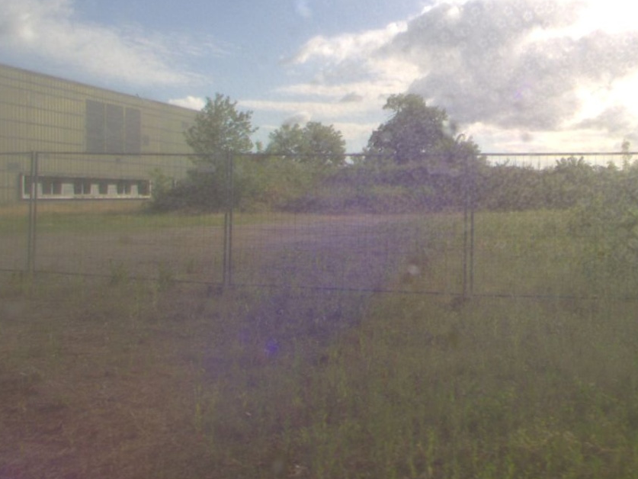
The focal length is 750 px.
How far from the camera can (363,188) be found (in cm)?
5925

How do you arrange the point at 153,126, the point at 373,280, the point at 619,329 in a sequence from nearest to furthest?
the point at 619,329 → the point at 373,280 → the point at 153,126

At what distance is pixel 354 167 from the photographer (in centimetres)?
6559

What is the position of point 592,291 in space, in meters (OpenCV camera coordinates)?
(3.57, 0.65, 9.49)

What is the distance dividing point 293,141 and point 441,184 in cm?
1870

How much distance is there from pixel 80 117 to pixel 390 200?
88.8 feet

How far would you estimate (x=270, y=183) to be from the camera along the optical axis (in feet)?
179

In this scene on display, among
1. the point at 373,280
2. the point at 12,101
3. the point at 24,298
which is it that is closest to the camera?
the point at 24,298

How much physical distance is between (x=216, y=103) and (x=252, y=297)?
44.2m

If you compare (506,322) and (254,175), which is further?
(254,175)

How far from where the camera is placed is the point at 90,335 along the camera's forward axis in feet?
26.3

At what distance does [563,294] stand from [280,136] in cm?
6723

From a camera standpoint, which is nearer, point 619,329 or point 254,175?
point 619,329

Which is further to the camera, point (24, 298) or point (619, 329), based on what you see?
point (24, 298)

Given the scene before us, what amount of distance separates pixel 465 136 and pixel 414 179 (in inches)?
593

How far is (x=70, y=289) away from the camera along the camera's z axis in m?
10.8

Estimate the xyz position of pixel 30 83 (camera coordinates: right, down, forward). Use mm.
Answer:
(-21462, -11315, 57919)

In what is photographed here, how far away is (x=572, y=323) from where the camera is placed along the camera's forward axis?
24.9ft

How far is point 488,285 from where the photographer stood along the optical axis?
10.7 meters

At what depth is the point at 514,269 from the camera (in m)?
13.1

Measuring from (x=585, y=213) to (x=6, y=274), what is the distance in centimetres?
2444

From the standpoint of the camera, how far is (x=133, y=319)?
347 inches

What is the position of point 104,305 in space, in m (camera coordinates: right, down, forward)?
(-2.59, 0.77, 9.53)
